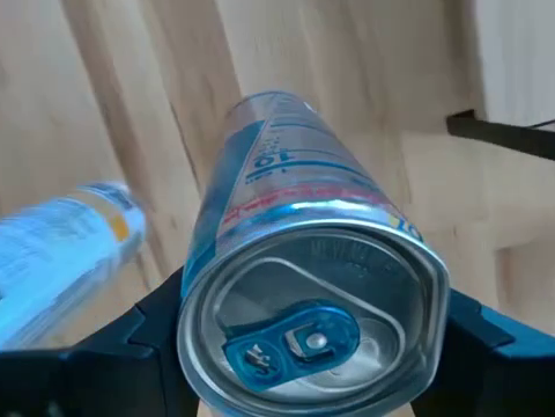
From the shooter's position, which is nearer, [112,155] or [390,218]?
[390,218]

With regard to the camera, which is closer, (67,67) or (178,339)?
(178,339)

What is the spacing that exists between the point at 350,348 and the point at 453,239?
204 mm

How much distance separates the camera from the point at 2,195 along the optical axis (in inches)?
9.63

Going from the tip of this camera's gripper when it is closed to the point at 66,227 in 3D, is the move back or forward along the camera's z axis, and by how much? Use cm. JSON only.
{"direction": "forward", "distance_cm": 6.0}

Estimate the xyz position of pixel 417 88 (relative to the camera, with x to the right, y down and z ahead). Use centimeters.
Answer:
(8.3, -7.1, 22.4)

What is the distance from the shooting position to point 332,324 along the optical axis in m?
0.071

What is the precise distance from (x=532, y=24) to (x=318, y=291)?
7.07 inches

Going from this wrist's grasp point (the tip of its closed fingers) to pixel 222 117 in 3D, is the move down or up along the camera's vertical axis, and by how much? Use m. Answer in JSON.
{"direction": "up", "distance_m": 0.075}

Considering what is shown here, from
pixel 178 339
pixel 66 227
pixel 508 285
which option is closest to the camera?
pixel 178 339

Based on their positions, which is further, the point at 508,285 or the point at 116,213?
the point at 508,285

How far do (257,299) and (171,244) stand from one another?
0.194m

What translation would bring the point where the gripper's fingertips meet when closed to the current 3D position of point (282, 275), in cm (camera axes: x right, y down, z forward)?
(-0.7, -0.6, -3.9)

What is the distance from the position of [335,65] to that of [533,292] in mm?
204

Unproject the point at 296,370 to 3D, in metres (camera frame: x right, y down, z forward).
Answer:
(0.004, 0.032, 0.075)

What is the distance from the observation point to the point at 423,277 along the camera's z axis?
0.070 meters

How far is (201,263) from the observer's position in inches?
2.66

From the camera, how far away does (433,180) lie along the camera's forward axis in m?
0.239

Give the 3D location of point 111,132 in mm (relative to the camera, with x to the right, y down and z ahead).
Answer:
(-105, -48, 233)

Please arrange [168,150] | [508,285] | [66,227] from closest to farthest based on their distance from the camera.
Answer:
[66,227] → [168,150] → [508,285]

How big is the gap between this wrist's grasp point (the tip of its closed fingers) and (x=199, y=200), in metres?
0.150

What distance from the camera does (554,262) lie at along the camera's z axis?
0.253 m

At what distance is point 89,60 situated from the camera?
8.72 inches

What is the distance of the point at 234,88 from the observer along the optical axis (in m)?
0.225

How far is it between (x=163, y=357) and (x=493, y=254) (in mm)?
252

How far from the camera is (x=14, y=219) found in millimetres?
157
